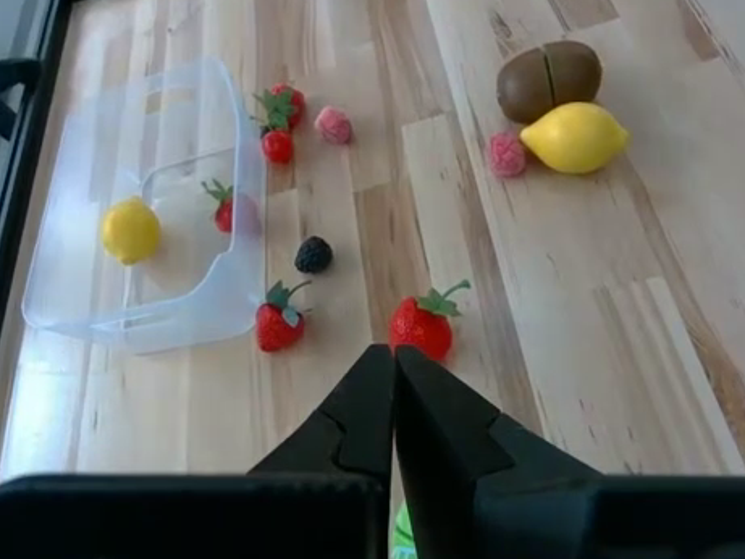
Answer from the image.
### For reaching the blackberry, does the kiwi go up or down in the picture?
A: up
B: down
B: down

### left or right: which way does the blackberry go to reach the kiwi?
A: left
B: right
B: right

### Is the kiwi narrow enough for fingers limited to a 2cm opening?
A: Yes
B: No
B: No

